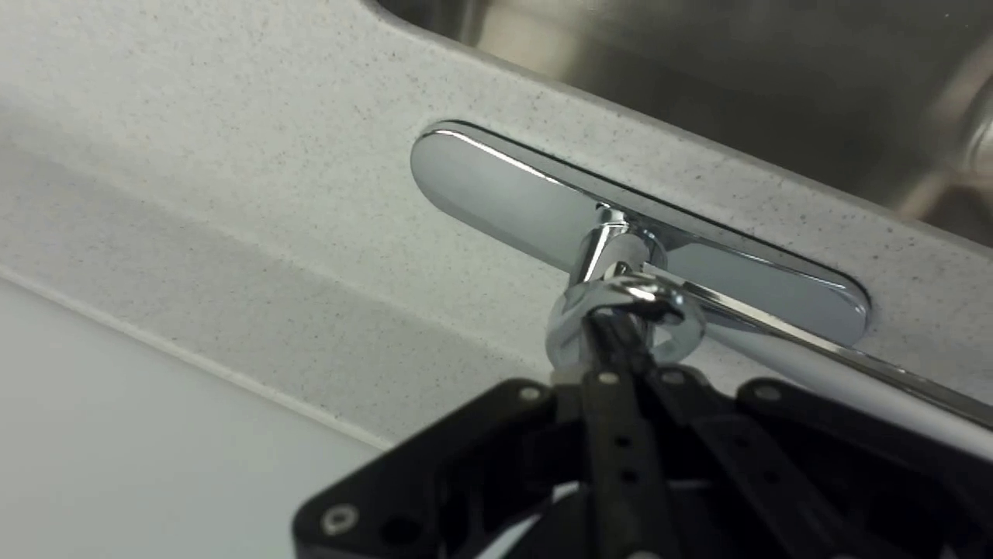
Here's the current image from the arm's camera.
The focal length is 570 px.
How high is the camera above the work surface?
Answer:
It's 25.5 centimeters up.
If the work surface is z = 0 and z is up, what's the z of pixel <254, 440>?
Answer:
It's 12.6 centimeters up.
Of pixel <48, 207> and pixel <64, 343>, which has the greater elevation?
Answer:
It's pixel <64, 343>.
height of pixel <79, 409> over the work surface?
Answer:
Its height is 15.2 centimeters.
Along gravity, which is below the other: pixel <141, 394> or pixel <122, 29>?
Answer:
It's pixel <122, 29>.
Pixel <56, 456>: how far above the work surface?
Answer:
Its height is 17.9 centimeters.
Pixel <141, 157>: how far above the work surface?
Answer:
It's 0.0 centimeters up.
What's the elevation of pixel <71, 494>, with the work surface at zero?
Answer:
Its height is 19.2 centimeters.
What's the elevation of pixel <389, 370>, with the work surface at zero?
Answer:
Its height is 5.2 centimeters.
